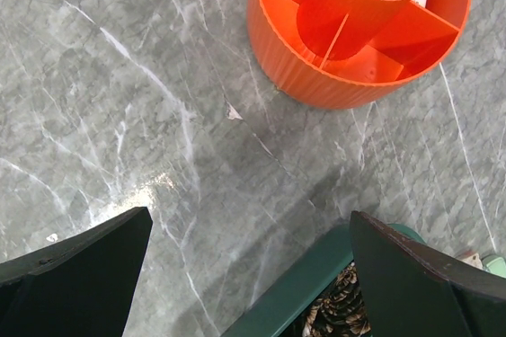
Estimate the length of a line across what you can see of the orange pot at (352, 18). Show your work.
Actual size ≈ 14.6 cm
Edges: (249, 33), (460, 33)
Apparent size = 460 - 249 = 211 px
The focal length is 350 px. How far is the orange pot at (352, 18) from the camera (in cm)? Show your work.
Depth = focal length * actual size / apparent size = 350 * 14.6 / 211 = 24.2 cm
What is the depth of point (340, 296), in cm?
27.8
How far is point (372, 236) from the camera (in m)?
0.12
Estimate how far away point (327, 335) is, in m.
0.26
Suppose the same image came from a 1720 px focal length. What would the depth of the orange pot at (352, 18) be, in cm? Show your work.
Depth = focal length * actual size / apparent size = 1720 * 14.6 / 211 = 119.0 cm
